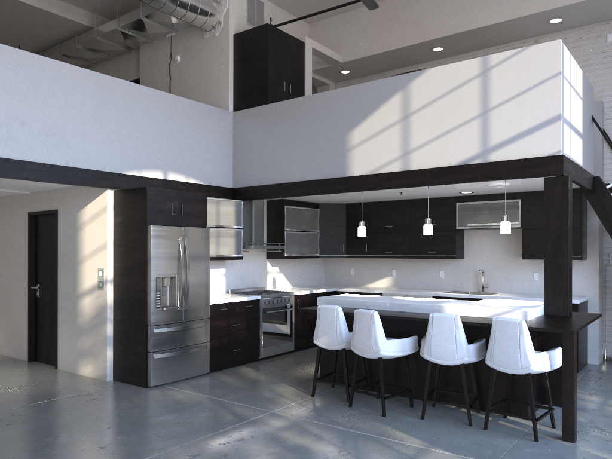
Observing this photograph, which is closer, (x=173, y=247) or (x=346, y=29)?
(x=173, y=247)

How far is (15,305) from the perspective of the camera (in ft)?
24.2

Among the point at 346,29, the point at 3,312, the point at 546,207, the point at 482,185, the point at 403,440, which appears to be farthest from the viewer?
the point at 346,29

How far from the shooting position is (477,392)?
4.84 metres

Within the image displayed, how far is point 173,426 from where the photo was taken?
445 cm

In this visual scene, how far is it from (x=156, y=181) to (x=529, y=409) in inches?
189

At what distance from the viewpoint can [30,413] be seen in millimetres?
4812

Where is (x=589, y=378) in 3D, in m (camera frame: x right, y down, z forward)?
(3.29, 1.63, 6.15)

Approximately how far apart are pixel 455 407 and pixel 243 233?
391 centimetres

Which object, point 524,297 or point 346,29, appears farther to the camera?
point 346,29

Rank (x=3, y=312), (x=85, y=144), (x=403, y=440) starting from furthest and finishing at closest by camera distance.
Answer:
(x=3, y=312) > (x=85, y=144) > (x=403, y=440)

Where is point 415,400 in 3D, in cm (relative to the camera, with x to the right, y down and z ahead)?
(108, 160, 524)

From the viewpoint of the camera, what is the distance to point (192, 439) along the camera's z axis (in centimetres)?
414

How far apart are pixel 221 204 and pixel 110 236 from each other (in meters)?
1.52

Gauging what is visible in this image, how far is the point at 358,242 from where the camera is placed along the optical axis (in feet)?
28.5

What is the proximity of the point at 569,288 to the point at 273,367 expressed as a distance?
3582 mm

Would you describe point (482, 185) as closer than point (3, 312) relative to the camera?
Yes

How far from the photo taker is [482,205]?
748 centimetres

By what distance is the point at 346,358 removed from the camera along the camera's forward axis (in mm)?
5757

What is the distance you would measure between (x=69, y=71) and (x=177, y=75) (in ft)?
9.33

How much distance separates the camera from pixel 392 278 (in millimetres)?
8672

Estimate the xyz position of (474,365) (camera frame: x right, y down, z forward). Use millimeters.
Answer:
(1562, 1186, 4920)

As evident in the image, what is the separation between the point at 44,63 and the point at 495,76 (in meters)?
4.66
